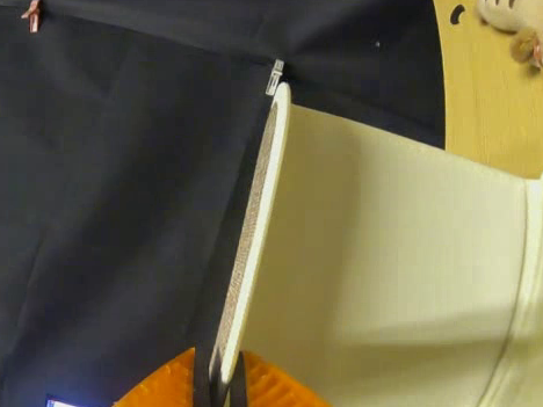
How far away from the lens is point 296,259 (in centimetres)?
17.3

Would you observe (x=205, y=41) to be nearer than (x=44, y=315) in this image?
No

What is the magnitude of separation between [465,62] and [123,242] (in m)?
0.785

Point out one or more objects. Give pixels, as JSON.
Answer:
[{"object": "storage box lid", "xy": [259, 229]}]

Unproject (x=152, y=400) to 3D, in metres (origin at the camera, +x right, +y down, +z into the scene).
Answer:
(-0.034, 0.070, 0.099)

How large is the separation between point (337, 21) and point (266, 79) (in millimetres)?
253

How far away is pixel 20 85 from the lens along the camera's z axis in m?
0.803

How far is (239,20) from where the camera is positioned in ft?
2.855

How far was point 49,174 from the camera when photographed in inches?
30.41

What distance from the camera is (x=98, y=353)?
71.1cm

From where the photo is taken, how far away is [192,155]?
0.855m

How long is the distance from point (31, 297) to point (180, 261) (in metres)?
0.354

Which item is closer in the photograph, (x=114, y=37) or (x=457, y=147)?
(x=457, y=147)

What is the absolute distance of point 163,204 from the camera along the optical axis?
32.15 inches

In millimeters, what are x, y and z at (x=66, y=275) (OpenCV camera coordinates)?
(-439, 183, 728)

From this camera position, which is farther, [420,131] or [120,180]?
[420,131]

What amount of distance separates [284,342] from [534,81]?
1.585 ft

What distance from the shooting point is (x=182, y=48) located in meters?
0.912
